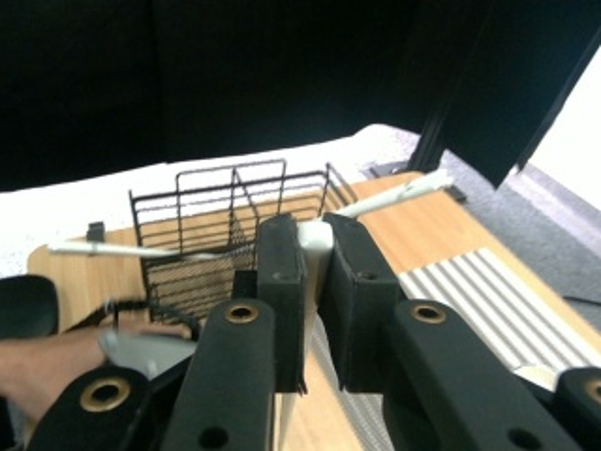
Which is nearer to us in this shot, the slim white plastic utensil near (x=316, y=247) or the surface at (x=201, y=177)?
The slim white plastic utensil near (x=316, y=247).
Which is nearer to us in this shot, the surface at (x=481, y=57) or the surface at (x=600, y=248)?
The surface at (x=481, y=57).
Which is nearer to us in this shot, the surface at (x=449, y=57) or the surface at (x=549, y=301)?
The surface at (x=549, y=301).
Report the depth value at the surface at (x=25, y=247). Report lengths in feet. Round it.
4 feet.
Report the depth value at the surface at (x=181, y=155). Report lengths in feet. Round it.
4 feet.
